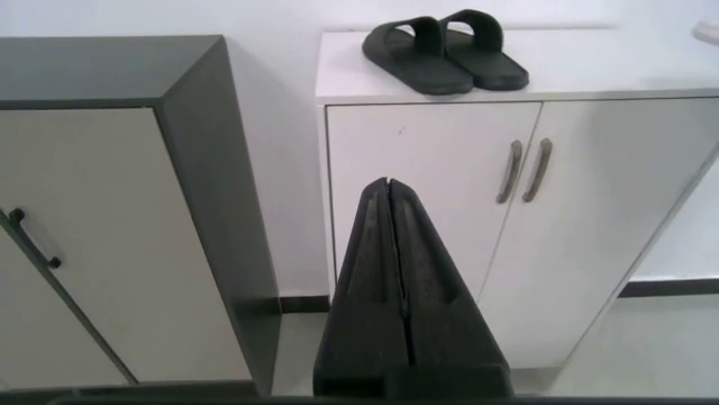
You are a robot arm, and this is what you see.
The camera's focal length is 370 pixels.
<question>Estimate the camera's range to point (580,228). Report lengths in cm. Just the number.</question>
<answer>39.1</answer>
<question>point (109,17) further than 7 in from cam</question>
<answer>Yes.</answer>
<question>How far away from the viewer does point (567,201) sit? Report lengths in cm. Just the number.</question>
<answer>36.6</answer>
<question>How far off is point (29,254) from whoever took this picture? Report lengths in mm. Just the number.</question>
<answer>384</answer>
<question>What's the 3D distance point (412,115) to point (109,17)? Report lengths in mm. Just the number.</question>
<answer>390</answer>
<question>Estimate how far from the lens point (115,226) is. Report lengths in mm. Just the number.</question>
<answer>364</answer>
